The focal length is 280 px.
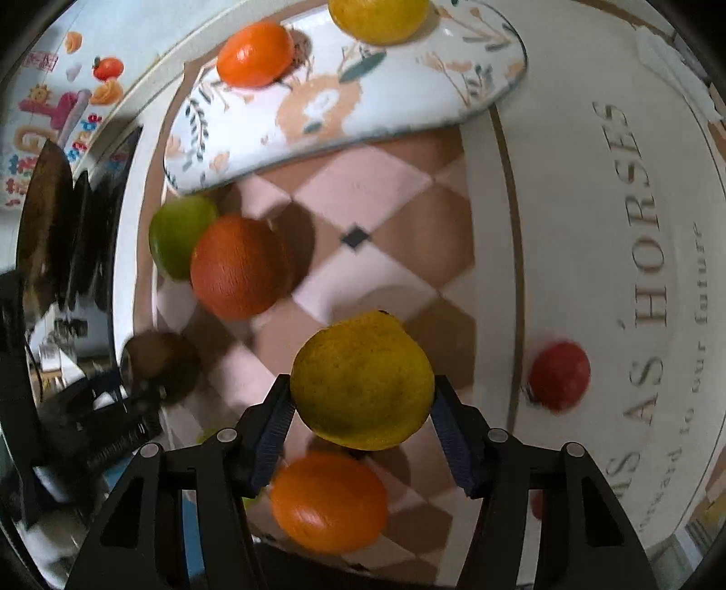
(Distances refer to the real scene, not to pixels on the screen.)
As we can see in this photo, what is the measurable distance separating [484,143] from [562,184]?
0.047m

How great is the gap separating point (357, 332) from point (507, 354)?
7.9 cm

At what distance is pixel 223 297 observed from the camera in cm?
11.9

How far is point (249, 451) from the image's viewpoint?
6.6cm

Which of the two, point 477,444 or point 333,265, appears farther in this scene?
point 333,265

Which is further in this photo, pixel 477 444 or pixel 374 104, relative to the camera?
pixel 374 104

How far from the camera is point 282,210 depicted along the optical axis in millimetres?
159

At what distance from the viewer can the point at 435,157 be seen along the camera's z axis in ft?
0.422

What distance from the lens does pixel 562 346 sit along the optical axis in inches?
3.84

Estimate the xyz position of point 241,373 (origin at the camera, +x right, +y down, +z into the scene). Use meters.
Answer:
(-0.080, 0.044, 0.173)

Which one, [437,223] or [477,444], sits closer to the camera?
[477,444]

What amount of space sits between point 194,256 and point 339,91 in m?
0.132

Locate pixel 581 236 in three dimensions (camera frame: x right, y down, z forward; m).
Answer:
(0.110, -0.036, 0.105)

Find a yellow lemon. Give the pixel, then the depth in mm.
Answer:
(361, 381), 84 mm

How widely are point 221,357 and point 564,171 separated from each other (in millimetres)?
243

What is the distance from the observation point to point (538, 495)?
0.344 feet

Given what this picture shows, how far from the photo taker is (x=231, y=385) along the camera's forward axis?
0.580 ft

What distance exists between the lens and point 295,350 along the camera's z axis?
0.158 metres
